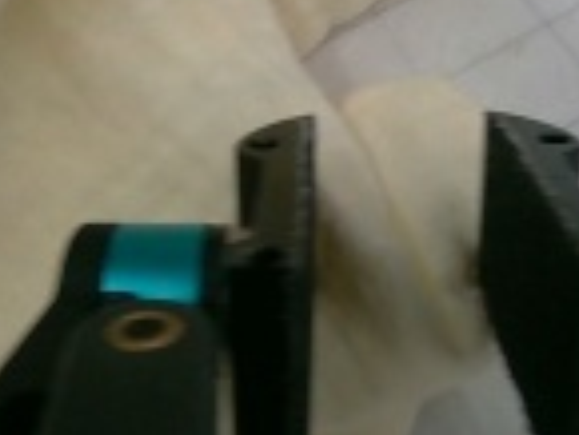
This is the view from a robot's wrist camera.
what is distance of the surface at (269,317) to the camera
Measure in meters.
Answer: Along the camera's viewing axis, the surface at (269,317) is 0.074m out.
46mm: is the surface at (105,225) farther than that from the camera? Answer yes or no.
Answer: yes
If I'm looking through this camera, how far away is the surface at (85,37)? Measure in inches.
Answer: Seen from the camera, the surface at (85,37) lies at a depth of 6.2in.
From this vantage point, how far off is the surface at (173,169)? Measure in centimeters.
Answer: The estimated depth of the surface at (173,169) from the camera is 14.7cm.
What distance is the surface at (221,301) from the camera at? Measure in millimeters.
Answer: The surface at (221,301) has a depth from the camera of 76mm.
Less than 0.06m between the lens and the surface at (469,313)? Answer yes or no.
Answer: no
